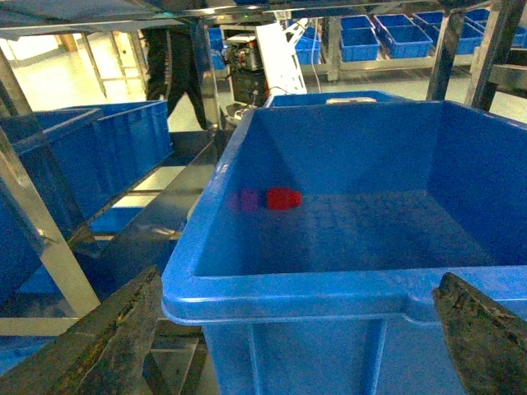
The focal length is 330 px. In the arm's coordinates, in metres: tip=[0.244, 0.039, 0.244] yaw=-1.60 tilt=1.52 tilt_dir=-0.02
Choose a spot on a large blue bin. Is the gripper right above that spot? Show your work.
Large blue bin: at (329, 288)
Going straight down, the gripper lands: below the image
Gap right in the image ~ 0.015 m
Gap up in the image ~ 0.036 m
Image right, in the arm's axes = (cos(yaw), sin(yaw)) = (cos(-1.60), sin(-1.60)) = (-0.029, -1.000)
Image up, in the arm's axes = (-sin(yaw), cos(yaw)) = (1.000, -0.029)
Move = gap right * image right + gap up * image up = 0.015 * (-0.029, -1.000) + 0.036 * (1.000, -0.029) = (0.036, -0.016) m
New position = tip + move = (0.244, 0.039) + (0.036, -0.016) = (0.280, 0.023) m
Length of the move = sqrt(0.036**2 + (-0.016)**2) = 0.039 m
Lined up (within 0.02 m)? 0.039 >= 0.02, so no
